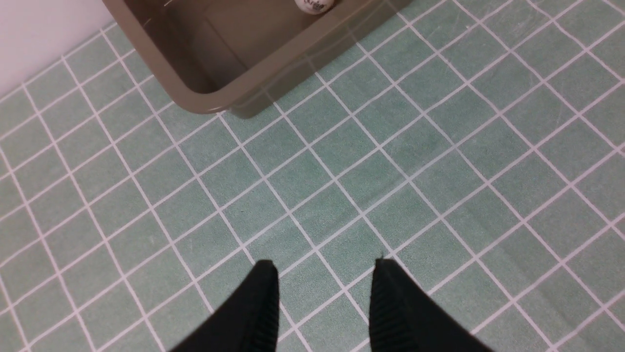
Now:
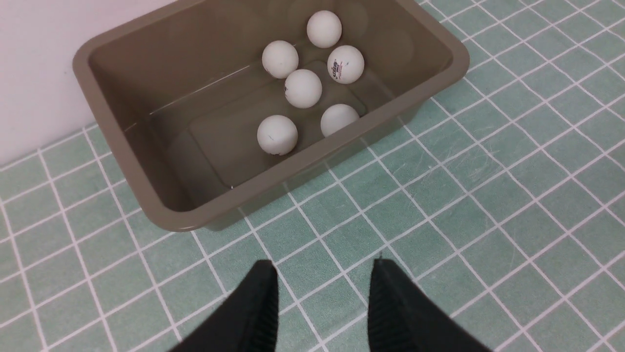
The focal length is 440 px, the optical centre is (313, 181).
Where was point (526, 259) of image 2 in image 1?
[575, 113]
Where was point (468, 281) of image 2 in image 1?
[512, 141]
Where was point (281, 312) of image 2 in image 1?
[319, 190]
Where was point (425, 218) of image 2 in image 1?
[463, 82]
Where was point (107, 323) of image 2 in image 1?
[156, 213]
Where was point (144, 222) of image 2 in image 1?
[175, 117]
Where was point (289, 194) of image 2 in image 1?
[316, 74]
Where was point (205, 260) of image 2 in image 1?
[240, 148]
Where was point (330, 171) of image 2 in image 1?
[358, 44]
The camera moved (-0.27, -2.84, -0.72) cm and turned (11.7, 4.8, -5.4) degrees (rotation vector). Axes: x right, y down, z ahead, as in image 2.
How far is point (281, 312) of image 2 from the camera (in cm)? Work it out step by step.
In image 1: (319, 190)
Lens distortion: small
With the camera's turn undone = (319, 190) rotated by (-11.7, -4.8, 5.4) degrees = (276, 280)
Disparity in y = 280 − 312 = -32 px
Pixels from centre = 280 − 181 = 99 px
Depth = (focal length × move down − pixels from centre × move ahead) / disparity = (440 × (-2.84) − 99 × (-0.72)) / (-32) = (-1249.6 − (-71.28)) / (-32) = -1178.32 / (-32) = 36.8 cm
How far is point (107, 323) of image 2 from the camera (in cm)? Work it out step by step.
In image 1: (156, 213)
Lens distortion: small
With the camera's turn undone = (156, 213) rotated by (-11.7, -4.8, 5.4) degrees = (100, 291)
Disparity in y = 291 − 323 = -32 px
Pixels from centre = 291 − 181 = 110 px
Depth = (focal length × move down − pixels from centre × move ahead) / disparity = (440 × (-2.84) − 110 × (-0.72)) / (-32) = (-1249.6 − (-79.2)) / (-32) = -1170.4 / (-32) = 36.6 cm
